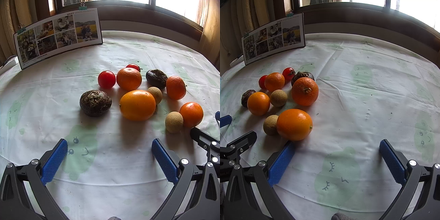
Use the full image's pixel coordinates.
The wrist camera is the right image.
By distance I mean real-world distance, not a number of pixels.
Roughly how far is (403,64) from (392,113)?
0.212 m

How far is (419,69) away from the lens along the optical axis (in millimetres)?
215

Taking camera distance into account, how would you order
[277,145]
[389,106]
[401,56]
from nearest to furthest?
[277,145], [389,106], [401,56]

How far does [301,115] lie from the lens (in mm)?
105

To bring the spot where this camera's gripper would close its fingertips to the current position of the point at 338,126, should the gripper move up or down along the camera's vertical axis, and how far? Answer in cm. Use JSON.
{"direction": "up", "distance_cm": 1.9}

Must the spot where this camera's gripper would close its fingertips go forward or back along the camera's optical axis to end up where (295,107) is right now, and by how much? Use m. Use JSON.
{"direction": "forward", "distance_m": 0.024}

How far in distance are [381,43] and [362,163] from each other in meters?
0.405

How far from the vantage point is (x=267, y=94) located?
17.9cm

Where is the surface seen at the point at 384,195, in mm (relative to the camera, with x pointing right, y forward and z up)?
(55, 70, -89)

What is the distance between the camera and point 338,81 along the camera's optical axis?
17.8 cm

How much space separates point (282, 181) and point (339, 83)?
0.171 m

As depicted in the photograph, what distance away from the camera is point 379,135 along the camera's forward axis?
4.51 inches

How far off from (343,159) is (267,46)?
44.4 cm

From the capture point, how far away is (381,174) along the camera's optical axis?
0.282 feet

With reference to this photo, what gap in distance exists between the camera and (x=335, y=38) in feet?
1.112

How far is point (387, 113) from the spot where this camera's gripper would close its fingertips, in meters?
0.079

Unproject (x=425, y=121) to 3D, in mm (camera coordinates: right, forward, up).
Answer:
(156, 117, -18)

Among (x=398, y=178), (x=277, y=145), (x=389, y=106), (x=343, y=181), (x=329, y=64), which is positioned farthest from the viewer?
(x=329, y=64)

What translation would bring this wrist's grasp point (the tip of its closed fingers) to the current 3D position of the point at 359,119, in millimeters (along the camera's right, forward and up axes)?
(28, 2, 27)

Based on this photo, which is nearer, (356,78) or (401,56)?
(356,78)

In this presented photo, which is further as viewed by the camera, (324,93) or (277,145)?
(324,93)

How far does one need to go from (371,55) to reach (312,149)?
0.903 ft

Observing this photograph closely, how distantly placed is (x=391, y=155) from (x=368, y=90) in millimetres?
114

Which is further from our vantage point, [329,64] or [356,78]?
[329,64]

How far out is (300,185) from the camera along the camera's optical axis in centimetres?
8.7

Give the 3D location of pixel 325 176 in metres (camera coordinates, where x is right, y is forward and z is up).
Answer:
(-0.006, 0.093, -0.069)

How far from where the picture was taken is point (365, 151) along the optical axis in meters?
0.105
